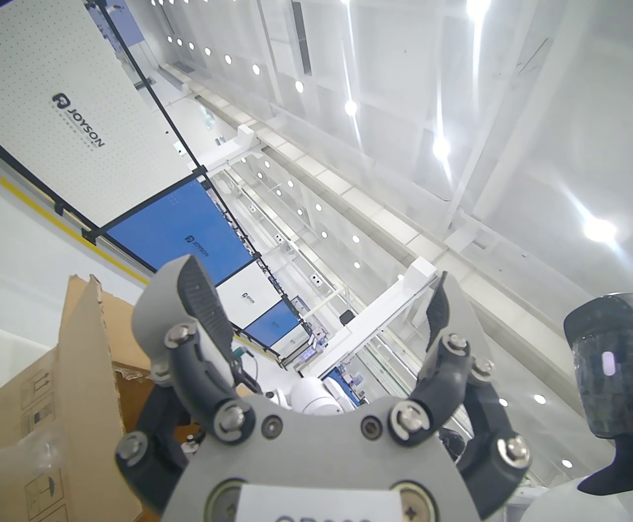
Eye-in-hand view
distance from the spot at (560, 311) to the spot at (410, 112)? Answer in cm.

497.9cm

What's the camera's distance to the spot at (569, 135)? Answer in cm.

287.4cm

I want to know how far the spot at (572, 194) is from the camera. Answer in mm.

3266mm

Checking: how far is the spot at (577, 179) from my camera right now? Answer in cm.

310.8cm

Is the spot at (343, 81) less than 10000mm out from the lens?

yes

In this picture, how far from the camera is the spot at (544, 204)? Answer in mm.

3669mm

